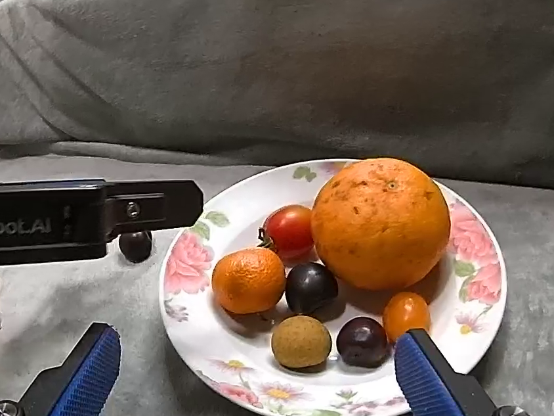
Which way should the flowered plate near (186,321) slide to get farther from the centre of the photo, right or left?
left
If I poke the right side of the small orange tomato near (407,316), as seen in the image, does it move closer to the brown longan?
yes
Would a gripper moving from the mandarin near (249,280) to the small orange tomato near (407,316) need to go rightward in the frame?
yes
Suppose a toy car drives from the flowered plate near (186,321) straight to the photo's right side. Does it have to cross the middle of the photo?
yes
